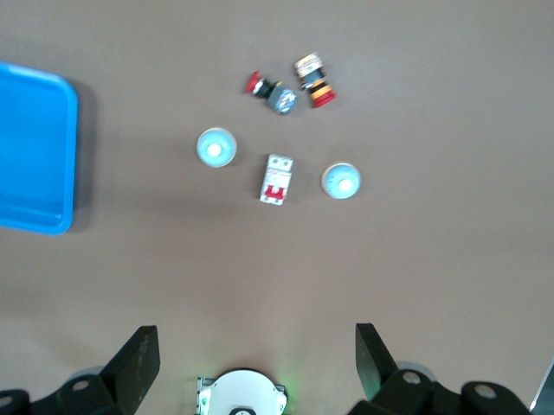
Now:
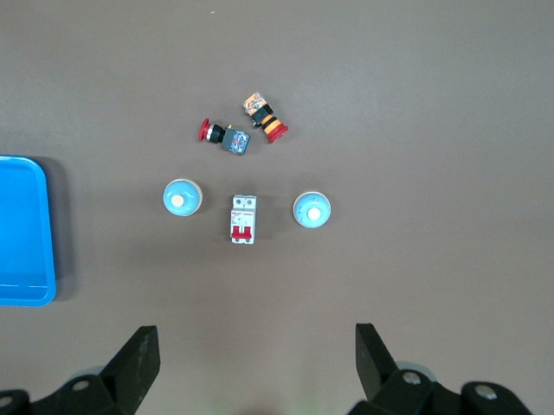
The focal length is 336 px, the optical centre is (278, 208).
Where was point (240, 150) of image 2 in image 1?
[284, 109]
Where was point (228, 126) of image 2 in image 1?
[277, 83]
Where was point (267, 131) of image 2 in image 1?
[314, 96]
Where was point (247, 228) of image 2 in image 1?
[280, 189]
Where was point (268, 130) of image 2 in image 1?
[317, 94]
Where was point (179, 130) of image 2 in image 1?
[225, 78]
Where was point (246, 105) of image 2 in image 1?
[299, 64]
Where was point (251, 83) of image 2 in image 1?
[308, 43]
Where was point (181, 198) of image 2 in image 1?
[218, 148]
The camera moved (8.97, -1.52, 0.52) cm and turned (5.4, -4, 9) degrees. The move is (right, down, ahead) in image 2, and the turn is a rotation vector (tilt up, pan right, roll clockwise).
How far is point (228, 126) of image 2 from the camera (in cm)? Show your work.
Match in image 1: (277, 83)
Lens distortion: small
With the camera's turn undone = (277, 83) rotated by (-5.4, 4, -9) degrees = (284, 118)
Parallax in x = 284 − 228 = 56 px
Pixels from centre = 284 − 278 = 6 px
Depth = (focal length × move right − pixels from centre × move ahead) / parallax = (336 × 8.97 − 6 × 0.52) / 56 = (3013.92 − 3.12) / 56 = 3010.8 / 56 = 53.8 cm
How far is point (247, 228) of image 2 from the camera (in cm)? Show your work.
Match in image 1: (280, 189)
Lens distortion: small
With the camera's turn undone = (280, 189) rotated by (-5.4, 4, -9) degrees = (303, 219)
Parallax in x = 303 − 247 = 56 px
Pixels from centre = 303 − 278 = 25 px
Depth = (focal length × move right − pixels from centre × move ahead) / parallax = (336 × 8.97 − 25 × 0.52) / 56 = (3013.92 − 13) / 56 = 3000.92 / 56 = 53.6 cm
